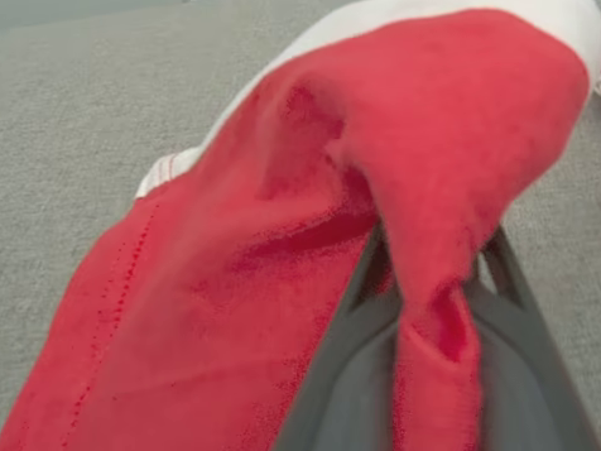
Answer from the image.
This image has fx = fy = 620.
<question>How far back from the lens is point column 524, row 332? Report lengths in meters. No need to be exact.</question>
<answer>0.07 m, roughly.</answer>
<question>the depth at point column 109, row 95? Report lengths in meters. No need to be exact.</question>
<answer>It's roughly 0.33 m from the lens.</answer>
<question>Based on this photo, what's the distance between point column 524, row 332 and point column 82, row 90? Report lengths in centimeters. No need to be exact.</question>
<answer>That's roughly 32 cm.</answer>
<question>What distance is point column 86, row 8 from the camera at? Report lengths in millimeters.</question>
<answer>Somewhere near 770 mm.</answer>
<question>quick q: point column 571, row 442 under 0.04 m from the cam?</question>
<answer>no</answer>
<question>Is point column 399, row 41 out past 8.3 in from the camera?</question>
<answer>no</answer>
